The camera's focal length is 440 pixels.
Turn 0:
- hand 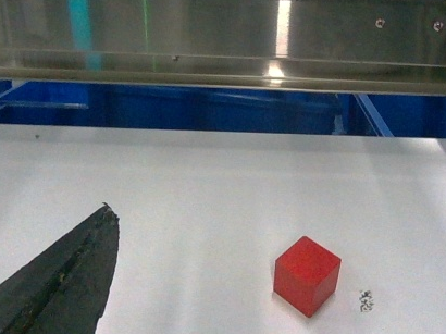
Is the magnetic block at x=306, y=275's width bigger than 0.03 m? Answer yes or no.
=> Yes
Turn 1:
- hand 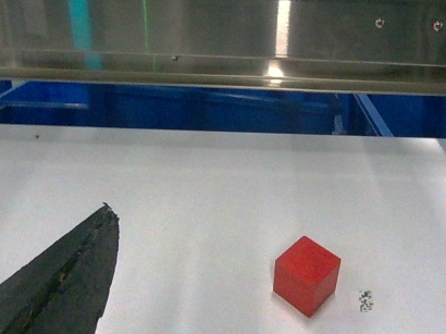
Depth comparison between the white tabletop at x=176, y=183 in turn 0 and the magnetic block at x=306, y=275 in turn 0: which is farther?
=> white tabletop
